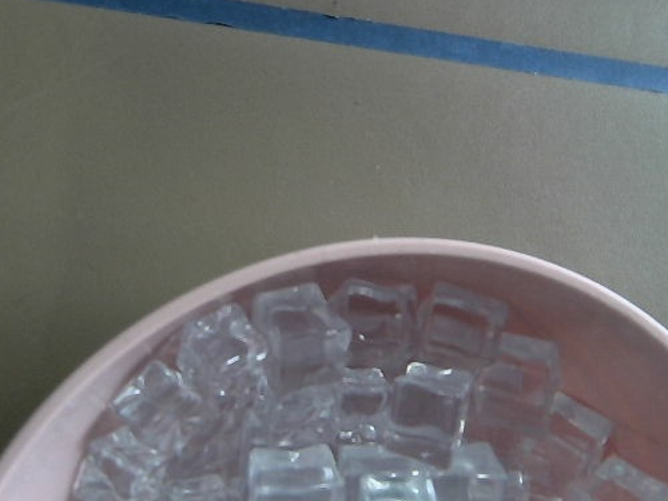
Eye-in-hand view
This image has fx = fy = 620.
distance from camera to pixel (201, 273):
22.8 cm
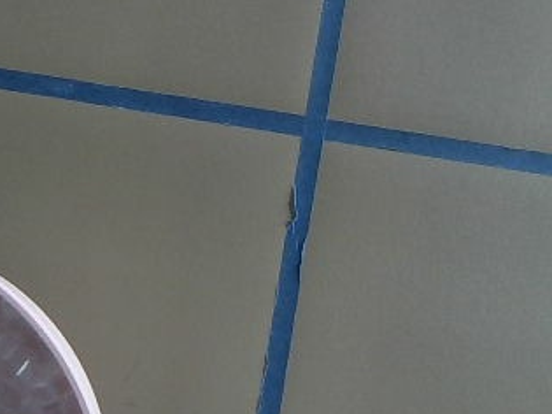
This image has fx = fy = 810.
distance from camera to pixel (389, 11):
38.3 cm
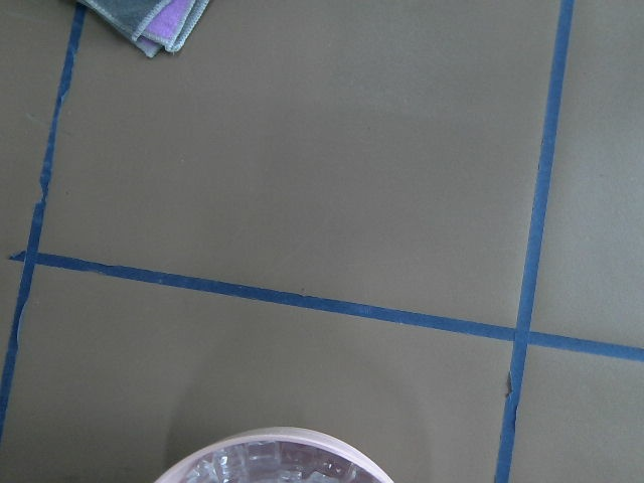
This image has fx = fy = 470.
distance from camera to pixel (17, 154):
39.7 cm
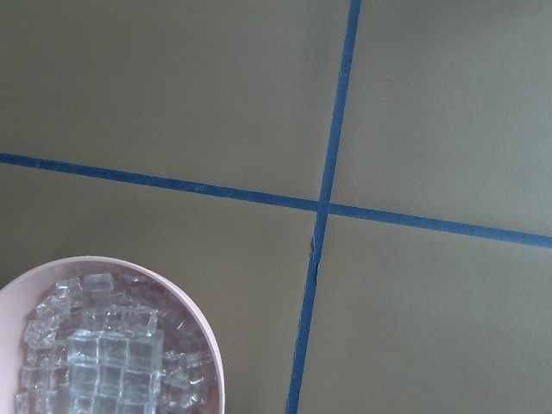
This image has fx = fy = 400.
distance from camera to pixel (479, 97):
38.3 cm
